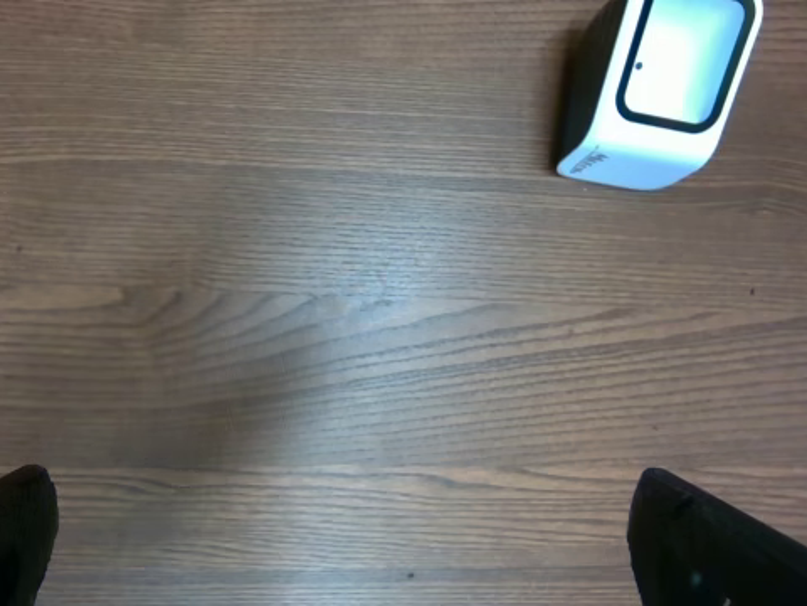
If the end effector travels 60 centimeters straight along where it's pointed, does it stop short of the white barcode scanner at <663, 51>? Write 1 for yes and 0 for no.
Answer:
0
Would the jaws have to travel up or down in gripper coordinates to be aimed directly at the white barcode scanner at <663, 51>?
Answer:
Up
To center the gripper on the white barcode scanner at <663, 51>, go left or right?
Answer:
Right
